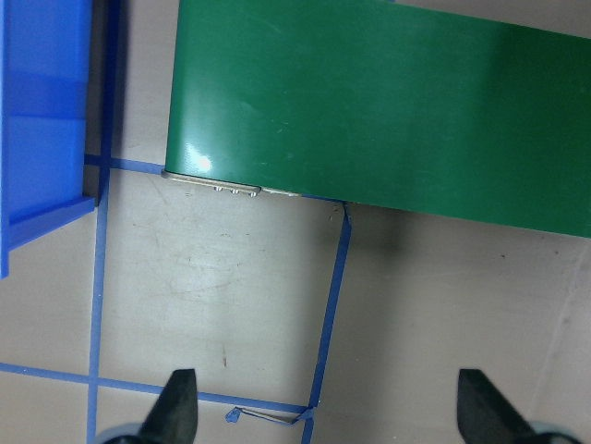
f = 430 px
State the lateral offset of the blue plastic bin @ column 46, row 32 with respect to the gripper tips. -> Left: 19.7 centimeters
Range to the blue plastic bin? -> 31.2 centimeters
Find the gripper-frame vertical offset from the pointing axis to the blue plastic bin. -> Up: 18.0 centimeters
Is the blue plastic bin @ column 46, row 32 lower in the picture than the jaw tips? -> No
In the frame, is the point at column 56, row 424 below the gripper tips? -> Yes
